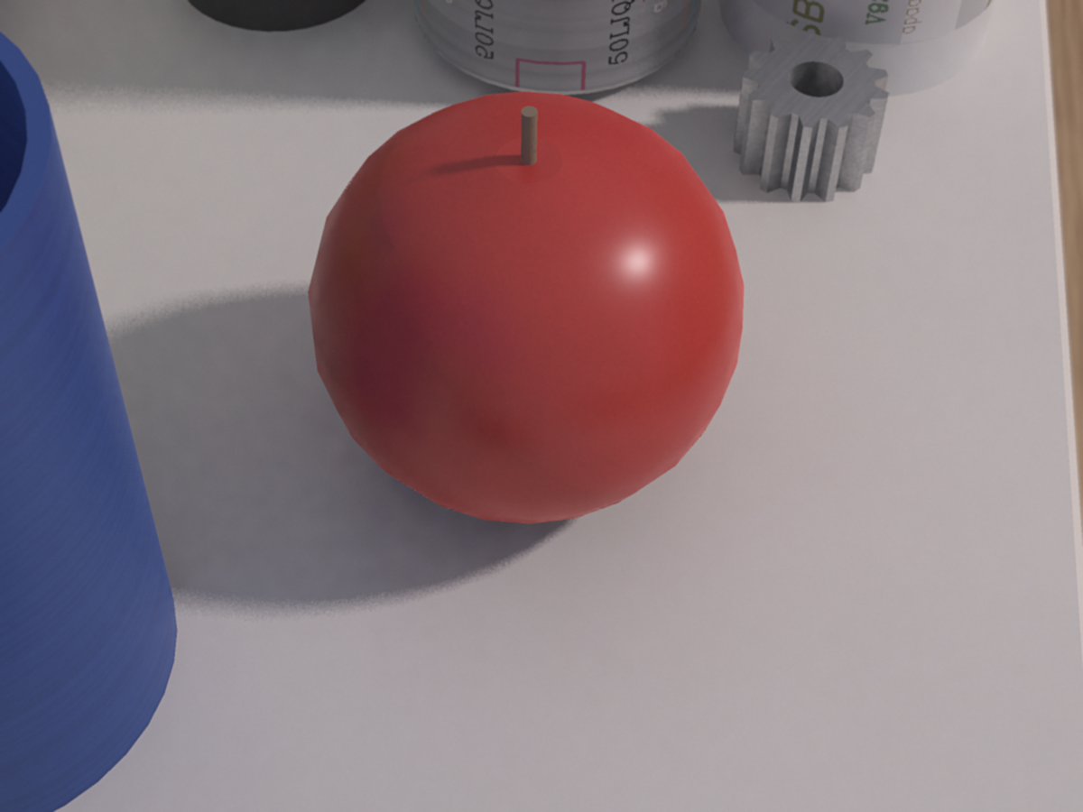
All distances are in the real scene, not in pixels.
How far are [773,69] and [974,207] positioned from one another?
51 mm

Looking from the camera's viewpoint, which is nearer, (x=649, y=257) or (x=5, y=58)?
(x=5, y=58)

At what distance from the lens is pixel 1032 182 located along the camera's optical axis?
39.0 centimetres

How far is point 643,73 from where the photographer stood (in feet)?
1.321

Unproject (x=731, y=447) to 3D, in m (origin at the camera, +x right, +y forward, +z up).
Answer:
(0.036, 0.343, -0.008)

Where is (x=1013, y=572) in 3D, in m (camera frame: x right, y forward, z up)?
(0.084, 0.326, -0.030)

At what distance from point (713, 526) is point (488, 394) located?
66mm

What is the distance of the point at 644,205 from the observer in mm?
291

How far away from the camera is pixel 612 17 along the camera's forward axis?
1.266 ft

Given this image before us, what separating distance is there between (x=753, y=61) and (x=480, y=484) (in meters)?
0.133

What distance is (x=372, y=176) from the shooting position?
301mm

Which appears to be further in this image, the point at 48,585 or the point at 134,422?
the point at 134,422

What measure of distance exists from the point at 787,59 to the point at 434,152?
11.6 cm

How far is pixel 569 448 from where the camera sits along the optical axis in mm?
290

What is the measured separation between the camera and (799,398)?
0.351 m

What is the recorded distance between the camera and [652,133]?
311 mm

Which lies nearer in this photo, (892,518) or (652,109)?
(892,518)

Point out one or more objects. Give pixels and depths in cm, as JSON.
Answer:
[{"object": "gear", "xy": [809, 116], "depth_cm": 37.1}]
